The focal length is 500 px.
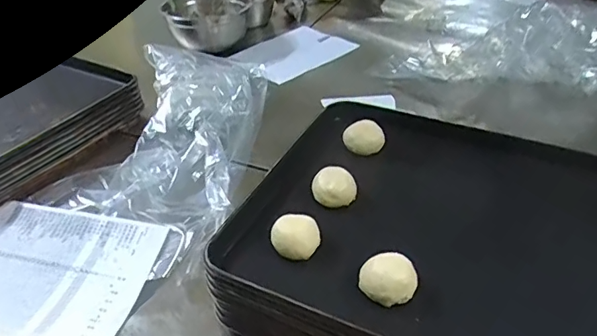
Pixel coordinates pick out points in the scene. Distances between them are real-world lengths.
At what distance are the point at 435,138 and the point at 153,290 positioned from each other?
455 millimetres

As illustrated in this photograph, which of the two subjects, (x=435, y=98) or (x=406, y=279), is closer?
(x=406, y=279)

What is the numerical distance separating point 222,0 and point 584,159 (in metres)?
0.890

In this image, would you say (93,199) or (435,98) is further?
(435,98)

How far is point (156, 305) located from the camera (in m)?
0.628

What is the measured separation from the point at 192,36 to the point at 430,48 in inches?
22.19

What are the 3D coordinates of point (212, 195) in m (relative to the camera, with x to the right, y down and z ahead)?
(-0.130, 0.042, 0.749)

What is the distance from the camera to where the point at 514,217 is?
0.681 metres

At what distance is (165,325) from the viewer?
0.609 metres

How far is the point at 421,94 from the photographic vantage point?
103.6cm

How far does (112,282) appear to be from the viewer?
25.51 inches

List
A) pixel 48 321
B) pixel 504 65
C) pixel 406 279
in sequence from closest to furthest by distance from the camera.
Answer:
pixel 406 279 < pixel 48 321 < pixel 504 65

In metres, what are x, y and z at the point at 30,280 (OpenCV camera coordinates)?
(-0.354, 0.149, 0.654)

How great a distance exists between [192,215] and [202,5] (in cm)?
68.9

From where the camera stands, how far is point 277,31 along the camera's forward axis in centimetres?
139.3

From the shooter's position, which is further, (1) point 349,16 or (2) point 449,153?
(1) point 349,16

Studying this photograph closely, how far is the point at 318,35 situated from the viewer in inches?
49.09

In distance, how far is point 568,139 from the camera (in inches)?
38.24

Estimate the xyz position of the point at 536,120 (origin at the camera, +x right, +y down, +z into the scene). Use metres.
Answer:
(0.475, -0.096, 0.989)

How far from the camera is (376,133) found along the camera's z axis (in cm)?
72.7

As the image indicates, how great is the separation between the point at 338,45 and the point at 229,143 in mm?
509

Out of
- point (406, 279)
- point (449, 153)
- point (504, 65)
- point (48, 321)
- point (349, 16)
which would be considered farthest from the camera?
point (349, 16)

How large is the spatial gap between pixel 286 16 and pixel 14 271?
980 mm
